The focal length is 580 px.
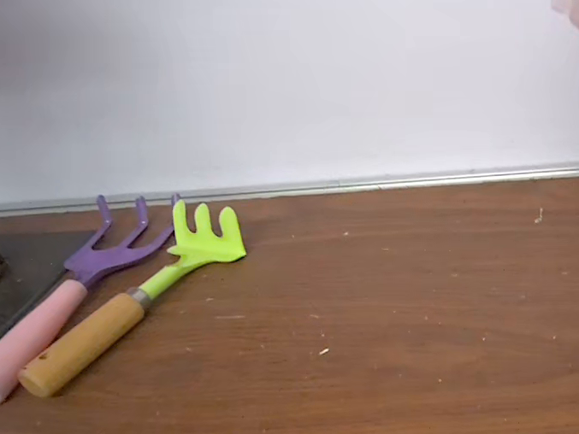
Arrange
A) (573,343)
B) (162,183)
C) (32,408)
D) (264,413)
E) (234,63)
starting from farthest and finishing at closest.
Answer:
(162,183) → (234,63) → (32,408) → (264,413) → (573,343)

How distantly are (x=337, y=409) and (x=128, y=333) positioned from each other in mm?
206

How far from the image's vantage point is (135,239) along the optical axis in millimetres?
637

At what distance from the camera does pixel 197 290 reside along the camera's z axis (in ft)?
1.773

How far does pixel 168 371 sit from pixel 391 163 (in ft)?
0.883

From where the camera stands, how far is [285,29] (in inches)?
21.85

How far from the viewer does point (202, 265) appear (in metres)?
0.562

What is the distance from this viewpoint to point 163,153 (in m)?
0.667

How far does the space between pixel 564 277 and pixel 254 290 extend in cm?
25.6

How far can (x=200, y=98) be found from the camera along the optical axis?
2.035 feet

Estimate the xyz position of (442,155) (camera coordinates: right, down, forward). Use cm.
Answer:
(14.9, -5.8, 56.0)

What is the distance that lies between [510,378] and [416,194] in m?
0.256

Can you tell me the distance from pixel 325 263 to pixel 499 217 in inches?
6.26

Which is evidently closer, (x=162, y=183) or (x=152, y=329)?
(x=152, y=329)

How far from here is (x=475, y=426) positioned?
0.325m

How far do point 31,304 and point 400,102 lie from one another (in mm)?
357

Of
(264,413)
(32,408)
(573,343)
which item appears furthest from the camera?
(32,408)

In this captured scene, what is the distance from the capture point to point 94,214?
71.0 centimetres

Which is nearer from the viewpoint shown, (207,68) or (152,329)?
(152,329)

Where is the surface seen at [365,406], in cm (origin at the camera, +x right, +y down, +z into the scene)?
(4.8, 11.4, 37.1)

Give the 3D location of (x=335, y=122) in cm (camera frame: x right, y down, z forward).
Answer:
(4.9, -8.4, 58.5)

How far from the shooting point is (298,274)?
0.515 m

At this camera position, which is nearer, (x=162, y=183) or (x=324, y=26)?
(x=324, y=26)
